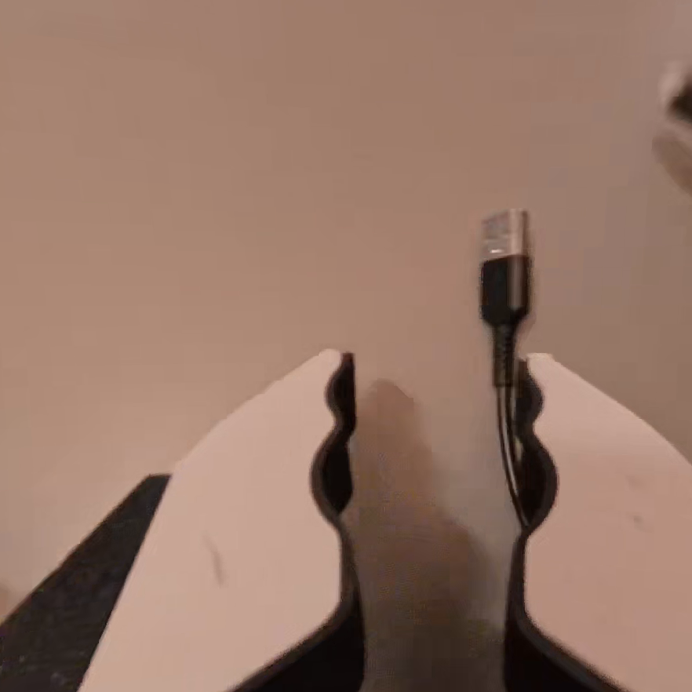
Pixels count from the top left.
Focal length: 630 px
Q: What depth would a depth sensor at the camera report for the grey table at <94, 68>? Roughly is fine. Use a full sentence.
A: Relative to the camera, the grey table at <94, 68> sits at a depth of 20 cm.
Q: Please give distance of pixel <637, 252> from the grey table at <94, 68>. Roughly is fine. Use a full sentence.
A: From pixel <637, 252> to the grey table at <94, 68> it is 16 cm.
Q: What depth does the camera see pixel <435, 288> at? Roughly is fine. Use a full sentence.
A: Along the camera's viewing axis, pixel <435, 288> is 17 cm out.
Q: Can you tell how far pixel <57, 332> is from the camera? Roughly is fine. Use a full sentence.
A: From the viewpoint of this photo, pixel <57, 332> is 18 cm away.
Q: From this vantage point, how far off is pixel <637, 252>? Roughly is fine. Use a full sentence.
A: The range from the camera to pixel <637, 252> is 17 cm.
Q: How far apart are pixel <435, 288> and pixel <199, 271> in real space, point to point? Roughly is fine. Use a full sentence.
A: From pixel <435, 288> to pixel <199, 271> it is 6 cm.
